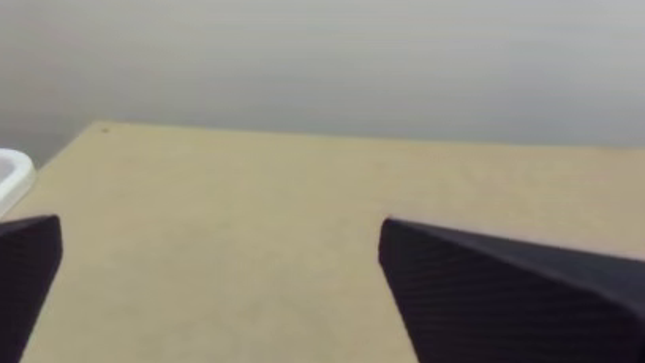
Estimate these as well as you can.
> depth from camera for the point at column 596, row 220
Around 38.4 cm.
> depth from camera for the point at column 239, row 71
Around 67.3 cm.
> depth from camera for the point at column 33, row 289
Around 8.5 cm.
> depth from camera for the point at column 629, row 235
Around 36.5 cm.
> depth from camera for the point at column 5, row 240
Around 7.5 cm.
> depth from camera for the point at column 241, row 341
Around 25.9 cm.
